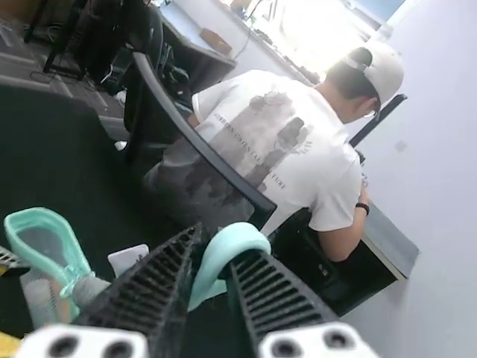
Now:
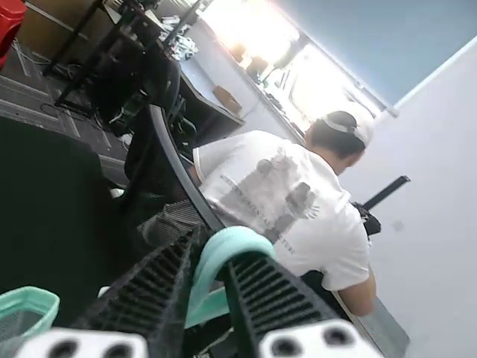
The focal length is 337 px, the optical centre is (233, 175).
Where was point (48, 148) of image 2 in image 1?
[45, 110]
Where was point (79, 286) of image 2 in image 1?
[99, 227]
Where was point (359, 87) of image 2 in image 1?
[350, 8]
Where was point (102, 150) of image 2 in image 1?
[100, 111]
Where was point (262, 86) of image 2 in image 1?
[250, 21]
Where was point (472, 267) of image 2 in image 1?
[474, 176]
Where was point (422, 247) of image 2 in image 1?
[423, 163]
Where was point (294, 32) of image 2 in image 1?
out of view
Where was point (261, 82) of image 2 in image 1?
[248, 17]
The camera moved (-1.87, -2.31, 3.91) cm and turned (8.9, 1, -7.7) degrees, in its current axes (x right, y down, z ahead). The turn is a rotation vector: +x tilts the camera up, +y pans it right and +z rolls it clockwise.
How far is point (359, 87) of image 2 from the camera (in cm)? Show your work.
Match in image 1: (350, 8)
Lens distortion: small
Corrected for the turn = (350, 8) rotated by (-8.9, -1, 7.7) degrees = (354, 85)
Disparity in x = 354 - 359 = -5 px, too small to triangulate
Depth: about 213.0 cm
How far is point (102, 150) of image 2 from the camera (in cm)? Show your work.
Match in image 1: (100, 111)
Lens distortion: small
Corrected for the turn = (100, 111) rotated by (-8.9, -1, 7.7) degrees = (102, 146)
Disparity in y = 146 - 150 = -4 px, too small to triangulate
Depth: about 198.1 cm
